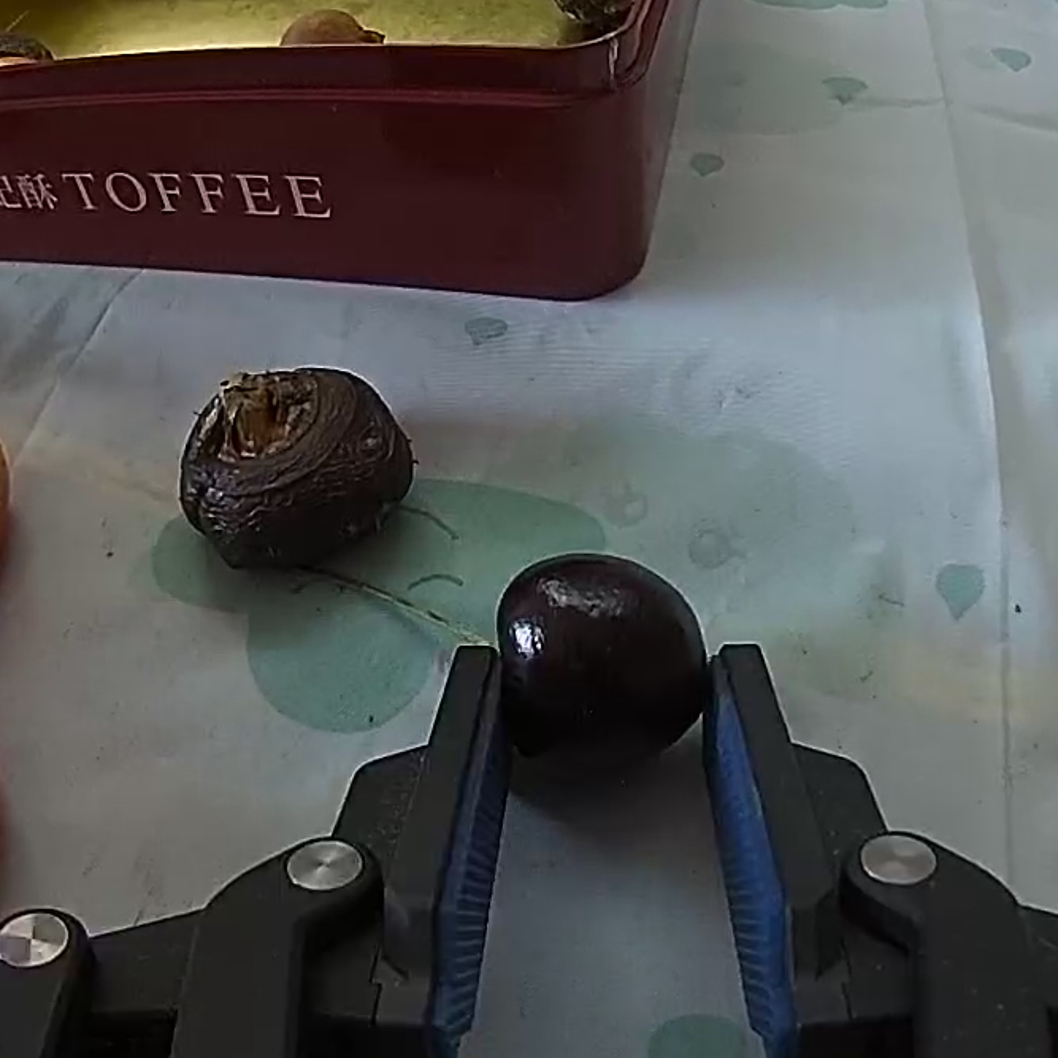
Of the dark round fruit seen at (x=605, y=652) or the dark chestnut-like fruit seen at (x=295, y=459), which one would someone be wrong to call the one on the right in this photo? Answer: the dark chestnut-like fruit
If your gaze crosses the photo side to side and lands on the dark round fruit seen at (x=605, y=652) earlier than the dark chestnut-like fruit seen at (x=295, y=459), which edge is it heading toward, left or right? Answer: left
